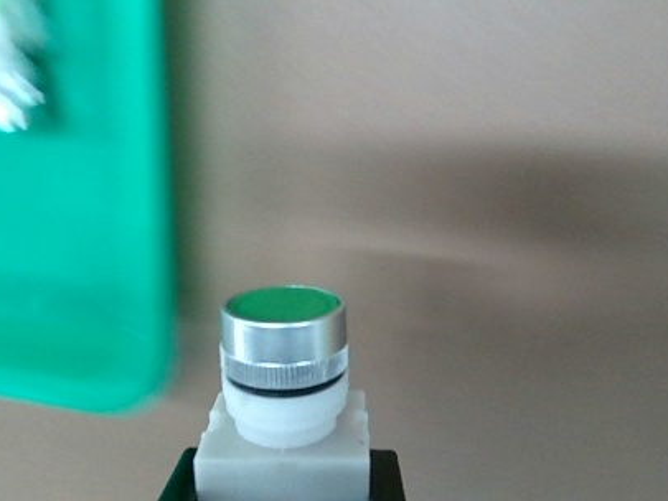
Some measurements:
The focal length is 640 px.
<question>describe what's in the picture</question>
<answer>A push button on a pale block is held at the bottom of the frame above a brownish surface, with part of a tray holding something whitish and blurry at the left.</answer>
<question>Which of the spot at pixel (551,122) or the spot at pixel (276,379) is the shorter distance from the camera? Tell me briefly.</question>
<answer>That's the spot at pixel (276,379).</answer>
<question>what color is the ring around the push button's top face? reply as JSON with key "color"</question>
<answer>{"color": "silver"}</answer>
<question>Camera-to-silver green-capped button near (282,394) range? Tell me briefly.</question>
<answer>Around 13.5 centimetres.</answer>
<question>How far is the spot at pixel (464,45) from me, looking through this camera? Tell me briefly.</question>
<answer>21.8 centimetres, roughly.</answer>
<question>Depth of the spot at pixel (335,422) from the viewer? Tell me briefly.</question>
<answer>About 14.7 centimetres from the camera.</answer>
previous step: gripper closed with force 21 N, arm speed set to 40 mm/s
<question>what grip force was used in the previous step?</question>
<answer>The gripper closed with a force of 21 N.</answer>
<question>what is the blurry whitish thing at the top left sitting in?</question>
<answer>in the green tray</answer>
